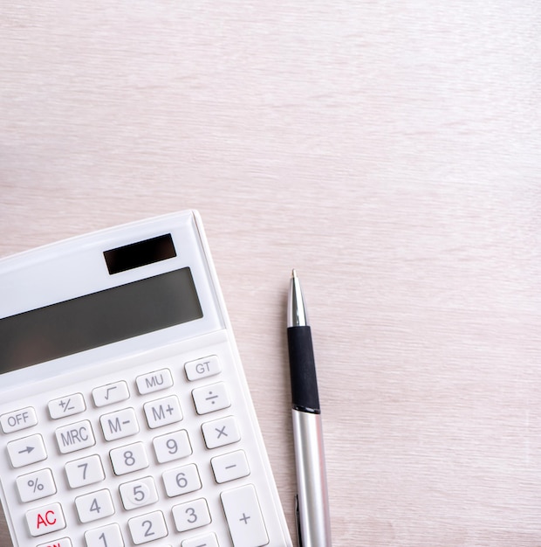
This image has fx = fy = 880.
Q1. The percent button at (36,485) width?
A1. 0.015 m.

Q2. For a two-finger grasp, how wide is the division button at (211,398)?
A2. 0.014 m.

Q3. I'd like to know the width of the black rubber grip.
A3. 0.011 m.

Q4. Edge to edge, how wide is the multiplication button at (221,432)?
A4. 0.014 m.

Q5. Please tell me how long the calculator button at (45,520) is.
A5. 0.015 m.

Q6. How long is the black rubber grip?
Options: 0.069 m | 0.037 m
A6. 0.037 m

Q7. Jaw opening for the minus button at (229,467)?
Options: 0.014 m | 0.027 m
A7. 0.014 m

